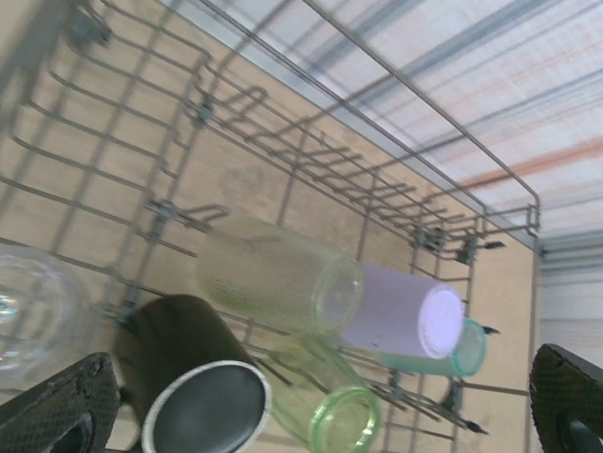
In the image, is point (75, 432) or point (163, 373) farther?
point (163, 373)

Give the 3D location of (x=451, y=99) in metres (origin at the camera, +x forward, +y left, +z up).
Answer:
(0.539, -0.192, 0.162)

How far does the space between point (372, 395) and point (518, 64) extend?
38.6cm

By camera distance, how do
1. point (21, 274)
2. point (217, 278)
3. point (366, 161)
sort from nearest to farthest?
point (21, 274), point (217, 278), point (366, 161)

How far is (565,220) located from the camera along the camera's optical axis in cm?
76.2

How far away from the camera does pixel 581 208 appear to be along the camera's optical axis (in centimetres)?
71.6

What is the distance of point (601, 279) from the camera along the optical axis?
0.783 metres

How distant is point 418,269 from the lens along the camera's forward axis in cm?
59.4

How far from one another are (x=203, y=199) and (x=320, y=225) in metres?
0.146

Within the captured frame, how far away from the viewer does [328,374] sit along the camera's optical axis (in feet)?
1.181

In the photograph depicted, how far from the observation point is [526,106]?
525 mm

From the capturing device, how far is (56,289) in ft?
0.739

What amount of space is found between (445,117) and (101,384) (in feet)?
1.870

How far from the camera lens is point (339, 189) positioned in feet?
1.754

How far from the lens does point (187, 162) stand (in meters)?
0.421

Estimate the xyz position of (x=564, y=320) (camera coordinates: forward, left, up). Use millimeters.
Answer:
(809, -508, -181)

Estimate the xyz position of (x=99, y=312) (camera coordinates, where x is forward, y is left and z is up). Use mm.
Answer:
(340, 157, -67)

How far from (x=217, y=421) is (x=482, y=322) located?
1.732 feet

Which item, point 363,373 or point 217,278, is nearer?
point 217,278

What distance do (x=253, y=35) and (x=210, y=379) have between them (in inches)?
15.19

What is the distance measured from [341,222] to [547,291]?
572mm

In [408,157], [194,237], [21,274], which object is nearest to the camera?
[21,274]

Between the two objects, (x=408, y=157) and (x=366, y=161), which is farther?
(x=408, y=157)
